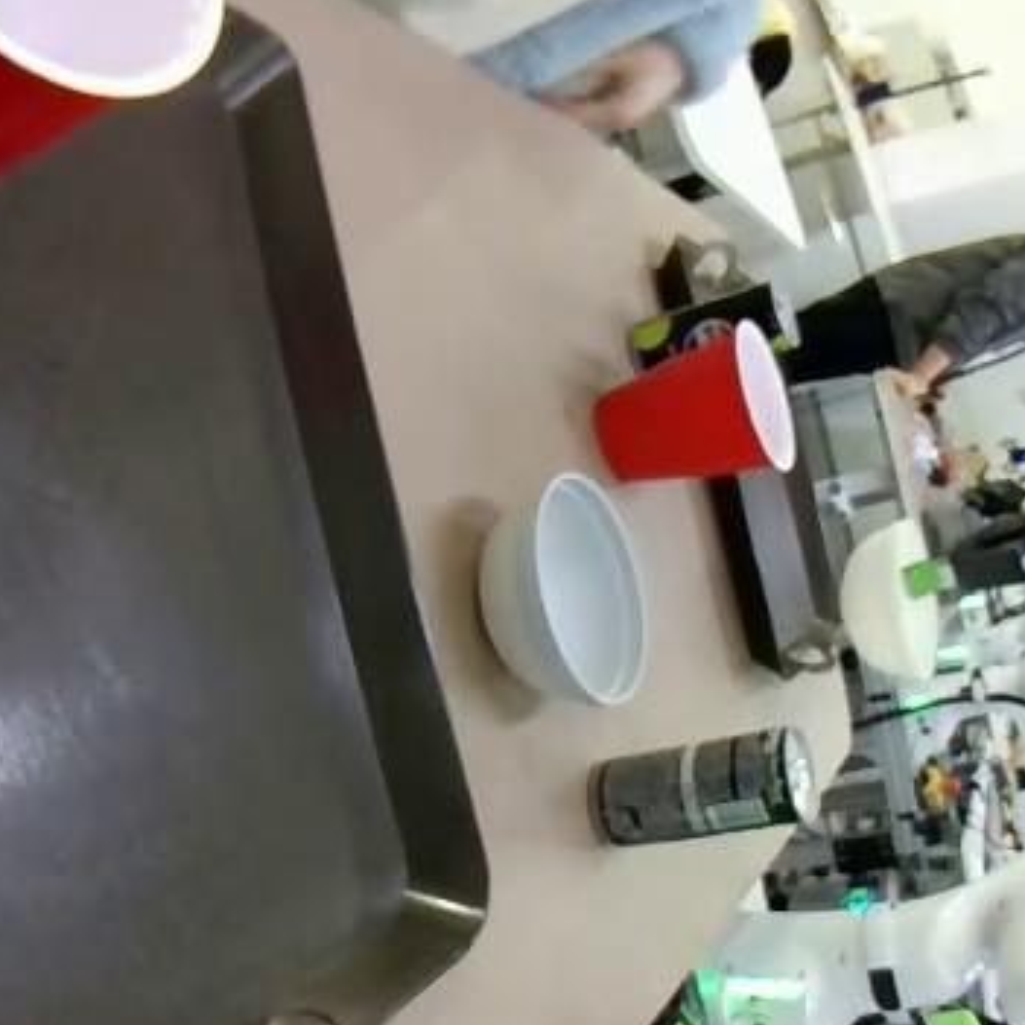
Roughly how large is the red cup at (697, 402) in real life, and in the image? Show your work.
True size: about 11.5 cm
Endpoints: (598, 414), (786, 393)
Size in pixels = sqrt((786 - 598)^2 + (414 - 393)^2) = 189 px
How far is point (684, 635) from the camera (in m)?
0.705
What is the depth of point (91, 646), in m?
0.306
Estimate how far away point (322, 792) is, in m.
0.392
